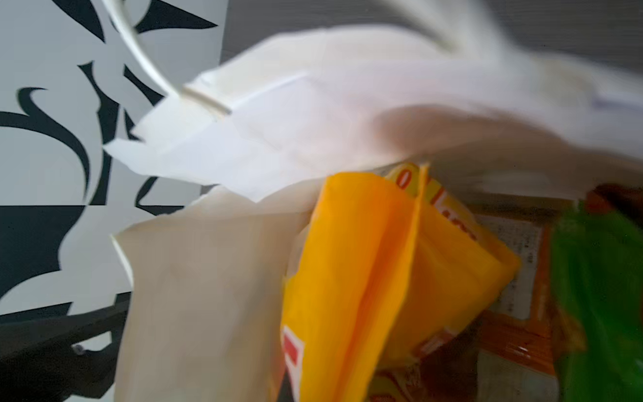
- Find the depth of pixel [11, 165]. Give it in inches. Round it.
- 19 in
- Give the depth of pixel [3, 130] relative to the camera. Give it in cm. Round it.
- 46 cm
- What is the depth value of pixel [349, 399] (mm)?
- 67 mm
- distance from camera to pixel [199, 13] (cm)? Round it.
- 58 cm
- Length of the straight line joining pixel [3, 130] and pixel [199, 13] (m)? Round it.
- 0.32 m
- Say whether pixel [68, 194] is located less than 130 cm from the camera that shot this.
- yes
